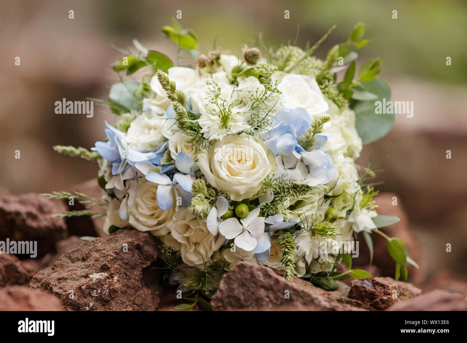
The longest measurement of the white petal seen at (212, 221) is around 20 millimeters.
The width across the white rose seen at (237, 165) works out to 56 millimeters.
